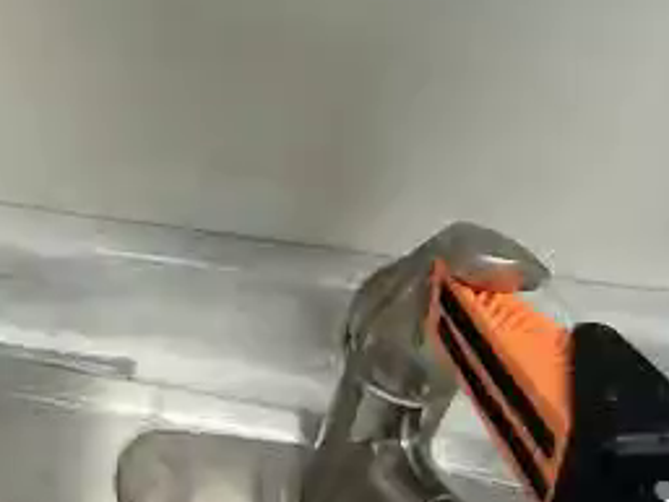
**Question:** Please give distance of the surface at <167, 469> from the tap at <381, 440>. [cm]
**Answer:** 16.0 centimetres.

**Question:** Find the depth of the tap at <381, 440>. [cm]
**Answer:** 28.6 centimetres.

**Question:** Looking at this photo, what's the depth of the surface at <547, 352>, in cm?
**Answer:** 15.4 centimetres.

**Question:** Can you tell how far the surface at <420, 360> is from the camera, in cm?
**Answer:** 25.5 centimetres.

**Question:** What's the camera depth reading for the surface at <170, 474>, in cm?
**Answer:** 38.2 centimetres.

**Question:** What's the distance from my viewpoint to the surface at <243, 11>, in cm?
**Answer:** 27.2 centimetres.

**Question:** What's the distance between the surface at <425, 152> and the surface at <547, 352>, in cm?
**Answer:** 19.8 centimetres.

